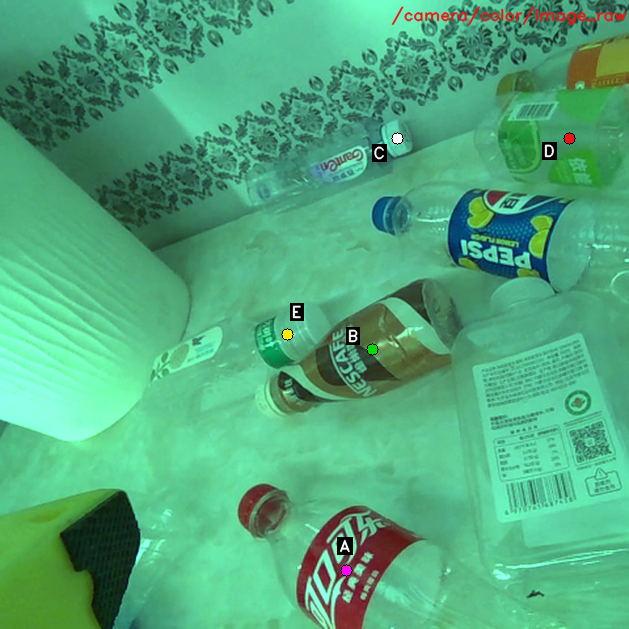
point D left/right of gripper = right
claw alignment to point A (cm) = left: 2, then down: 14
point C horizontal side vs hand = right
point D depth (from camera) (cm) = 35
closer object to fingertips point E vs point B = point B
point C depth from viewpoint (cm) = 49
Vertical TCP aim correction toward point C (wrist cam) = up
